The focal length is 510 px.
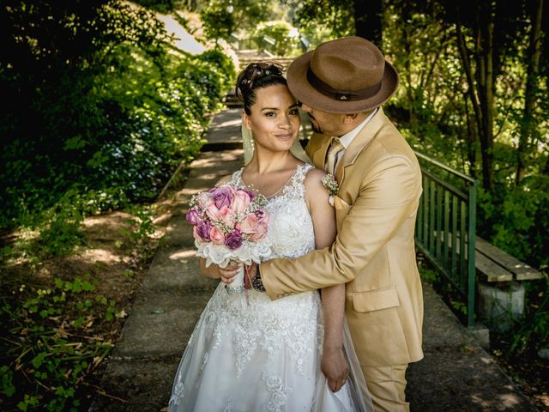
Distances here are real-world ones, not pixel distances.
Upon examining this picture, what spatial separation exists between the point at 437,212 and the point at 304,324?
2.30 metres

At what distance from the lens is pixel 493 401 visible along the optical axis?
332 cm

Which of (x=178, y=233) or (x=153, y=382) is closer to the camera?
(x=153, y=382)

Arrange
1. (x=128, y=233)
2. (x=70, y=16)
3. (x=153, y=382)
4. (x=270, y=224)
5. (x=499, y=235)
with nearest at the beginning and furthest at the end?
(x=270, y=224) → (x=153, y=382) → (x=499, y=235) → (x=128, y=233) → (x=70, y=16)

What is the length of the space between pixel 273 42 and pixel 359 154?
24.9 meters

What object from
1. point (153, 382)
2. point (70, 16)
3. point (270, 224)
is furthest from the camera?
point (70, 16)

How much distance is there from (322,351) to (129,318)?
246cm

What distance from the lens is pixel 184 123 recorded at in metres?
10.3

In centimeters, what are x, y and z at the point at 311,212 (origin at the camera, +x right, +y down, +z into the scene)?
(19, 3, 255)

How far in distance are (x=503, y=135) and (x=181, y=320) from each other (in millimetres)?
7469

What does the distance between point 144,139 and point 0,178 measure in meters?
2.25

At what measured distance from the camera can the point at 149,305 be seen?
15.4 feet

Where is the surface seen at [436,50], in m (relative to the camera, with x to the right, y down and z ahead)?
(2.54, -2.44, 8.06)

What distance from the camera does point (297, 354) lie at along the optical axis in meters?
2.52

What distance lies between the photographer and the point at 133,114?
8.42 meters

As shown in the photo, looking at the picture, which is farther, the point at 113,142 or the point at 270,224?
the point at 113,142

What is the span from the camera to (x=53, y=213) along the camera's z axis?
6098 millimetres

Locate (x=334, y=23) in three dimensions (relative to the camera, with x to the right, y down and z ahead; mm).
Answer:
(1012, -3094, 8719)

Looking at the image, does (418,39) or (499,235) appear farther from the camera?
(418,39)

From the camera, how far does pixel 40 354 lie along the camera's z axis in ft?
12.7

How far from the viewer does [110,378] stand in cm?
371

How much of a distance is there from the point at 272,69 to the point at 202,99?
10306 millimetres

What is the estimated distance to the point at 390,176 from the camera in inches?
91.5
